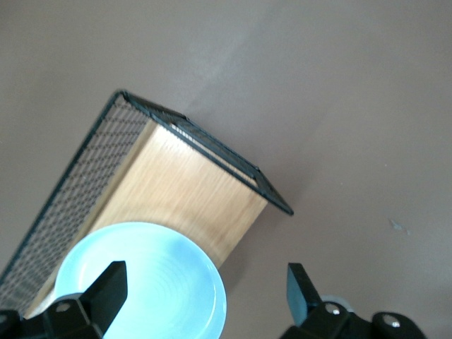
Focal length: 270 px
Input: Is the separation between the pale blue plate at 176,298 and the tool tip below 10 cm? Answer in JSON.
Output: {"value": false}
